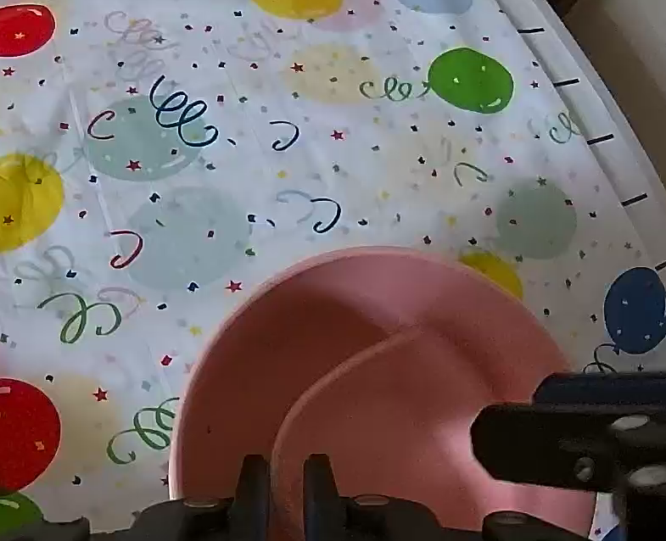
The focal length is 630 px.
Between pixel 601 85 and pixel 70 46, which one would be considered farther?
pixel 601 85

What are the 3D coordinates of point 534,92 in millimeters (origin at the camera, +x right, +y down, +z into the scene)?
(107, -95, 317)

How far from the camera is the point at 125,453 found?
0.688 ft

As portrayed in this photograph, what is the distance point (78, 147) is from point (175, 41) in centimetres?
7.2

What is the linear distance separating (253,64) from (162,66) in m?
0.042

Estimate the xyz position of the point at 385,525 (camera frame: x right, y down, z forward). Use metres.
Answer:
(0.009, 0.041, 0.098)

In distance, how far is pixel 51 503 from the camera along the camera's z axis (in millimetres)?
196

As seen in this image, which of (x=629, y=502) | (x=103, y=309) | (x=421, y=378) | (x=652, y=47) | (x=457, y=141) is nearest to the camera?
(x=629, y=502)

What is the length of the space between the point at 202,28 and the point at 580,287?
0.217 m

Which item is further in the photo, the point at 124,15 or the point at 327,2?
the point at 327,2

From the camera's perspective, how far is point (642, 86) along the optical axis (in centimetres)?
98.6

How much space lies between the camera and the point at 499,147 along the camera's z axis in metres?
0.302

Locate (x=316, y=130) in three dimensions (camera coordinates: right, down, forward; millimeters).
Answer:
(-7, -63, 279)

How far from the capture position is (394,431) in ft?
0.547

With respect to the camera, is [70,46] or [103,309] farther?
[70,46]

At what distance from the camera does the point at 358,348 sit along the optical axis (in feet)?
0.554

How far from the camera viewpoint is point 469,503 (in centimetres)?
16.5

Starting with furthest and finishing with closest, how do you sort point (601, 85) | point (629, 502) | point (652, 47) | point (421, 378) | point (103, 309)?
point (652, 47) → point (601, 85) → point (103, 309) → point (421, 378) → point (629, 502)

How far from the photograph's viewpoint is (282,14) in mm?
300

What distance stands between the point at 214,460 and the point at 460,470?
69 mm

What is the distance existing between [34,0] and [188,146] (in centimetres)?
11.8

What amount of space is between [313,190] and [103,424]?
0.128 meters

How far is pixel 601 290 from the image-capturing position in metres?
0.288
